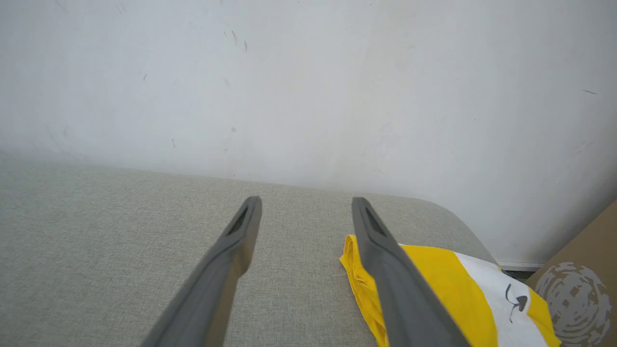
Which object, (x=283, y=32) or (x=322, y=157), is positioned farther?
(x=322, y=157)

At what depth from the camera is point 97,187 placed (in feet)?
1.086

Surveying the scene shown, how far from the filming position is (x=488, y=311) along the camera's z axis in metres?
0.228

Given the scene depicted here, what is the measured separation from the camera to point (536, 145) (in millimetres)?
489

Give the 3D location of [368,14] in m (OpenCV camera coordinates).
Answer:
(0.097, -0.245, 0.366)

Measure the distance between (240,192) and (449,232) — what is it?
337 mm

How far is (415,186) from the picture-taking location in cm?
54.7

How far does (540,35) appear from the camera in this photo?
37.9 centimetres

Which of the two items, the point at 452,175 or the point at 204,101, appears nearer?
the point at 204,101

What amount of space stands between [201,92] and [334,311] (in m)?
0.406

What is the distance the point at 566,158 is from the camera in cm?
50.6

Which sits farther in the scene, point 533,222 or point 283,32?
point 533,222

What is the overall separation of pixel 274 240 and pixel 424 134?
0.368m

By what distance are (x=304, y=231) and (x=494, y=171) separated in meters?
0.481

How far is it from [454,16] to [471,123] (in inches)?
7.92

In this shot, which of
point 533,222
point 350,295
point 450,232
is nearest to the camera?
point 350,295

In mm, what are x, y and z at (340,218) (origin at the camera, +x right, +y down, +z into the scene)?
(49, 69, 352)

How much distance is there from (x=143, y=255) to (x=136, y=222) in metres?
0.057

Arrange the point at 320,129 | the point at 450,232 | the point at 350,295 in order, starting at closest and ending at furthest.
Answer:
the point at 350,295
the point at 450,232
the point at 320,129

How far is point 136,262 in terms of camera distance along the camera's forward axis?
23.3 cm

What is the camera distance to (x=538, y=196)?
0.565m

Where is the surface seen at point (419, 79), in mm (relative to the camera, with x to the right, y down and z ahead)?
(199, -164, 419)

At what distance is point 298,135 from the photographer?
477mm
